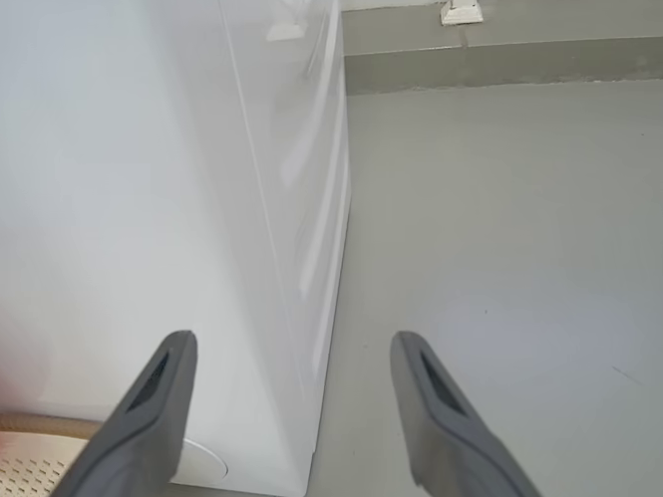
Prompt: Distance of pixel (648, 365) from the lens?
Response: About 0.455 m.

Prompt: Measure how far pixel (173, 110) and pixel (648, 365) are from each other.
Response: About 0.472 m.

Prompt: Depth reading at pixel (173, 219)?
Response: About 0.177 m.

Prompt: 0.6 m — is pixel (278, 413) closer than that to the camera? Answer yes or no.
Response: Yes.

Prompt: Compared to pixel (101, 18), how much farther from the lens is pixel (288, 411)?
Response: About 0.173 m.

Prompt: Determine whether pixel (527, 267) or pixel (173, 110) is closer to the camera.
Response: Pixel (173, 110).

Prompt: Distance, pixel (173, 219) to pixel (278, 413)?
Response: About 0.151 m.

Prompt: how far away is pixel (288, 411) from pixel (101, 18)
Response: About 0.243 m.

